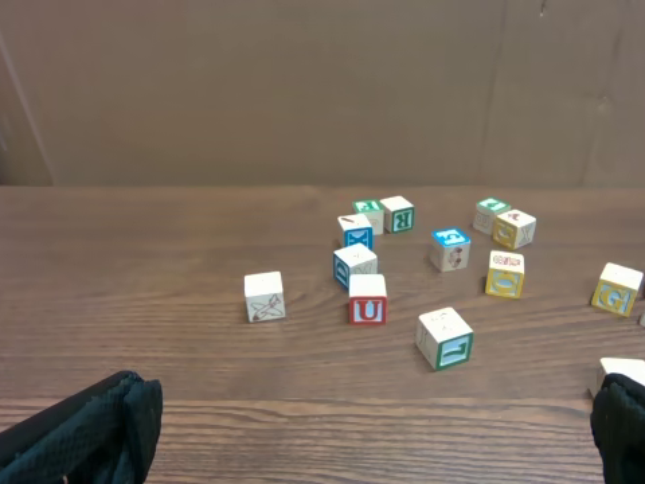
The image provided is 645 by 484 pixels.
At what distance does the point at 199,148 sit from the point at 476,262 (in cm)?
42.4

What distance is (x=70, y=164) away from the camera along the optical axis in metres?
0.695

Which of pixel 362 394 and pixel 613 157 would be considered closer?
pixel 362 394

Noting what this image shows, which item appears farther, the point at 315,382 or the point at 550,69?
the point at 550,69

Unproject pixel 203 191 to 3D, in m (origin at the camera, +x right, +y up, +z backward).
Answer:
(-0.164, 0.070, -0.628)

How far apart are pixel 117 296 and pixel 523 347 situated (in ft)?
1.170

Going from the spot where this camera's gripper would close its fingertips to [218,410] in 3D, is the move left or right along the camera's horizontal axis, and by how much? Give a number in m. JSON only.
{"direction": "left", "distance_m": 0.076}

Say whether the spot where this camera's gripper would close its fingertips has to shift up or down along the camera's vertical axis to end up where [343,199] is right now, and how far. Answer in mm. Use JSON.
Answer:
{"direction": "up", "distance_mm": 90}

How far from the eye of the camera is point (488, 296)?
0.385 m

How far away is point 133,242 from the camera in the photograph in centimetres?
50.6

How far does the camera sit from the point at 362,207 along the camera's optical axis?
0.485 meters

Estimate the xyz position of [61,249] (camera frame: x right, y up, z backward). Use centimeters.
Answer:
(-28.2, -0.8, -49.8)

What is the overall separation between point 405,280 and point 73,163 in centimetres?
55.5

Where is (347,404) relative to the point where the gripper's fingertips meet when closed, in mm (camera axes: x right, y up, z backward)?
(10, -76, -200)

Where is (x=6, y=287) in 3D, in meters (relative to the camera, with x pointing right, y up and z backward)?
(-0.300, -0.043, -0.440)

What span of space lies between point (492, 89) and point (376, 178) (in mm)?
193

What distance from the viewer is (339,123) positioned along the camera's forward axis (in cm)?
59.4

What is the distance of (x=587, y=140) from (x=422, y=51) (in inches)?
10.05

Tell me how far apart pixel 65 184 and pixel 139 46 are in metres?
0.267

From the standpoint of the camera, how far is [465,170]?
0.601 meters

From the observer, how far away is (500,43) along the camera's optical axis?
514 millimetres

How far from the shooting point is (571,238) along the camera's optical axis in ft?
1.523

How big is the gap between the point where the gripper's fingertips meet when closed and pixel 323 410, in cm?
21.2

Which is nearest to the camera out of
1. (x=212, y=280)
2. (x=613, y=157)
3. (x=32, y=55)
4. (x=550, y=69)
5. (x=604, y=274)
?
(x=604, y=274)

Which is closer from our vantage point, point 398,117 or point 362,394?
point 362,394

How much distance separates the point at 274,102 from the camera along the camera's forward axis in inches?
23.39

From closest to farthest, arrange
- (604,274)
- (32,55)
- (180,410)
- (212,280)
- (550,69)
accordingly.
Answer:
(180,410) → (604,274) → (212,280) → (550,69) → (32,55)
